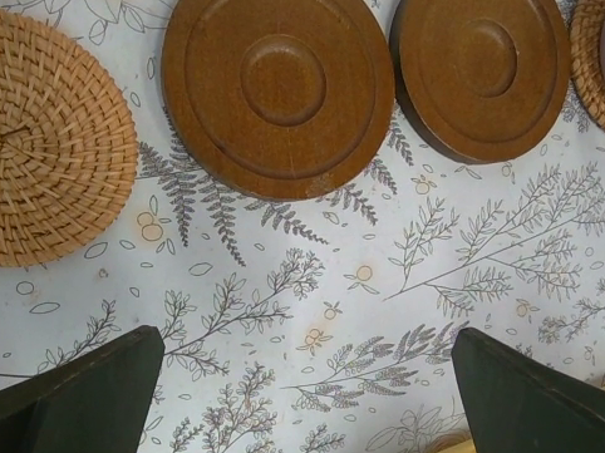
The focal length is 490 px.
Prompt: how much left or right till im lined up with the tan woven coaster seen at (x=26, y=136)
Response: Left by 4.4 in.

Prompt: how far ahead along the gripper direction is the tan woven coaster seen at (x=26, y=136)
Response: Approx. 3.3 in.

Prompt: Is 2.7 in more than the distance from the fingertips to the wooden coaster seen at (x=278, y=70)?
Response: No.

